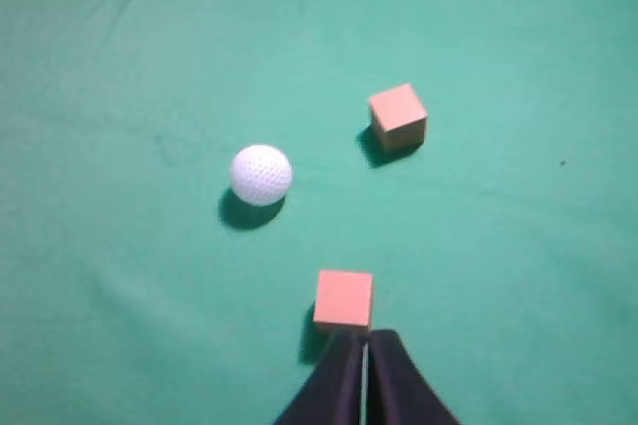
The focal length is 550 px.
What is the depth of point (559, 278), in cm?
34.3
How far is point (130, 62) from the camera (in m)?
0.44
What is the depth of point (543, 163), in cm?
38.2
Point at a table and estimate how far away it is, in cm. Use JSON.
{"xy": [589, 290], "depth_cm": 33.8}
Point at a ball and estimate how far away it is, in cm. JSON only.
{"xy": [262, 172], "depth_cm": 34.4}
